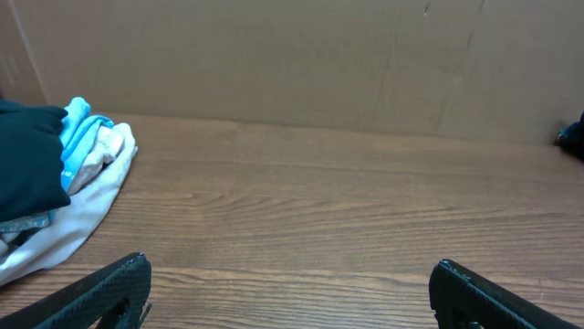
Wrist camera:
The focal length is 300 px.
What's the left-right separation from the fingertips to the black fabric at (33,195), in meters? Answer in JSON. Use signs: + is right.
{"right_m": -0.202}
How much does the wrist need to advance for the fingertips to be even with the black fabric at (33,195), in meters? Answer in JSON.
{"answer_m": 0.124}
